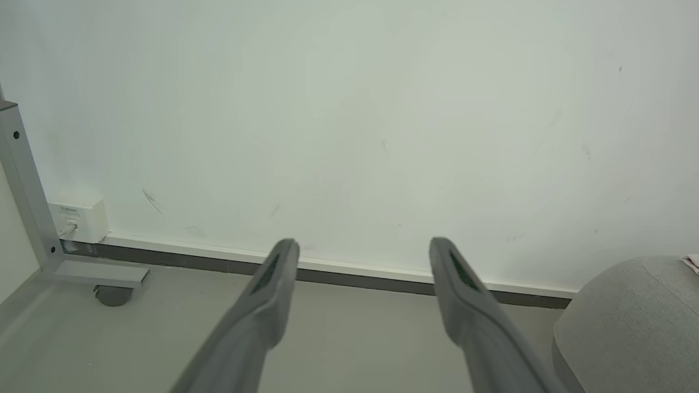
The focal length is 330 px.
Q1. The seat at column 649, row 327 vs pixel column 147, row 31: is the first one nearer the camera? Write 1 for yes and 0 for no.
A1. 1

Q2. Where along the depth axis is pixel column 321, row 66, counting from the camera? Answer in a sentence.
A2. It's 23.1 inches away.

Q3. What is the depth value of pixel column 365, row 365? Tell me briefly.
A3. Close to 24.5 inches.

Q4. What's the depth of pixel column 222, row 292 in this frame? Tell me briefly.
A4. Maybe 28.3 inches.

